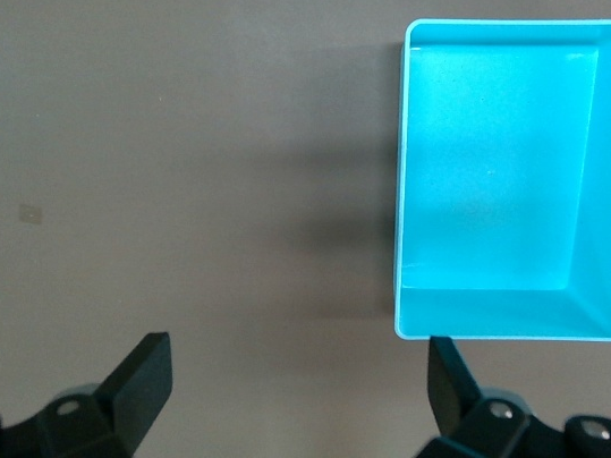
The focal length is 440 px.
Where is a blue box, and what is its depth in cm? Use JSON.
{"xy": [529, 118], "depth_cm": 50.8}
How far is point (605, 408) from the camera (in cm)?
58.6
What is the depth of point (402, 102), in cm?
42.2
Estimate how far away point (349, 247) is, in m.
0.546
